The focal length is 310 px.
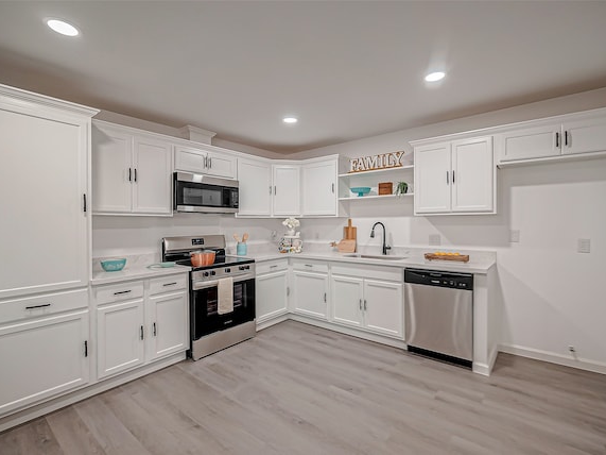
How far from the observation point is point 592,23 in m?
1.85

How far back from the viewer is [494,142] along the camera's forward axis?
305cm

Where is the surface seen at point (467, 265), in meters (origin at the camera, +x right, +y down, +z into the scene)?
(1.70, 0.39, 3.11)

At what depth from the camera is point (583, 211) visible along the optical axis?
2.89m

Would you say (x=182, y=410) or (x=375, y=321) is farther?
(x=375, y=321)

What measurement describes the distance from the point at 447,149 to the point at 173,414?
3.55 m

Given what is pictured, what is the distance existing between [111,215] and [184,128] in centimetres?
141

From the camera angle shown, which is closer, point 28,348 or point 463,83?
point 28,348

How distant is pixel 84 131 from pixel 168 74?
817mm

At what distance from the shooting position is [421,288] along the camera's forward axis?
3165 mm

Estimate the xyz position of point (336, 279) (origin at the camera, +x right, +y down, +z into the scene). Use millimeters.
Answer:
(442, 661, 3920)

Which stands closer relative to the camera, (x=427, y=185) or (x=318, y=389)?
(x=318, y=389)

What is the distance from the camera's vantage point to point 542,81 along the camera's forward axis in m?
2.62

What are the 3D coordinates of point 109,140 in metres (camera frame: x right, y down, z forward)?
(-1.84, -0.83, 2.96)

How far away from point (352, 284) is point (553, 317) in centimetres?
206

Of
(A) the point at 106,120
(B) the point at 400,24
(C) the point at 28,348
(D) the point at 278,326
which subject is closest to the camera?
(B) the point at 400,24

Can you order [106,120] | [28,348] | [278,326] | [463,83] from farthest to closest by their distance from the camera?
[278,326] → [106,120] → [463,83] → [28,348]

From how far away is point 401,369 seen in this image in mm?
2958

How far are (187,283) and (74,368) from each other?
1.10 meters

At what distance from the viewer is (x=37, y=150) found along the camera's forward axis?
2293 millimetres

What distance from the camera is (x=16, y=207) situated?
2.20 m

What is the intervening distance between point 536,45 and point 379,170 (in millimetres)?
2066

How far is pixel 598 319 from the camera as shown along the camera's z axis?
111 inches
